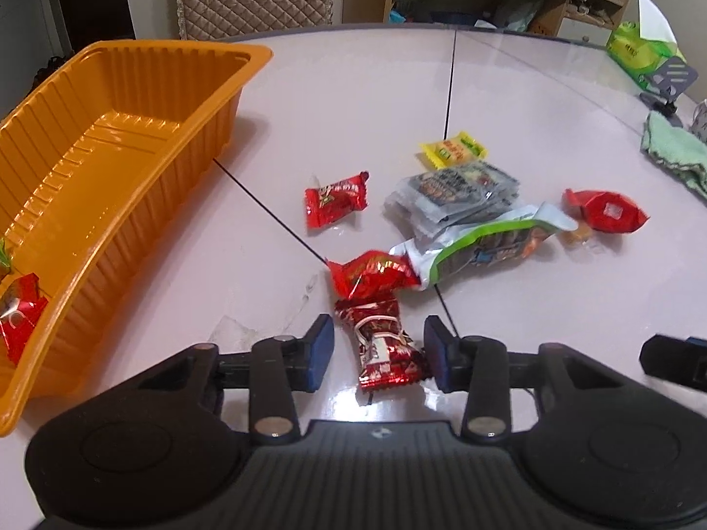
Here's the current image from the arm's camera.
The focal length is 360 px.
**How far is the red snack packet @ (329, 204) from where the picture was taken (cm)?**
Maybe 20.8 centimeters.

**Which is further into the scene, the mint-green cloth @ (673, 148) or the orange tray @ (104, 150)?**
The mint-green cloth lies farther out.

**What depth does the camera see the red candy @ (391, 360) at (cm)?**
The red candy @ (391, 360) sits about 14.2 centimeters away.

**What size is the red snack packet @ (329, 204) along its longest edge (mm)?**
That's around 37 millimeters.

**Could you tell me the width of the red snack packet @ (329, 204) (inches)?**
That'd be about 0.8 inches.

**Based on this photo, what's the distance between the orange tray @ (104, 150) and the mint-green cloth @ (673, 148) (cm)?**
It's about 57.2 centimeters.

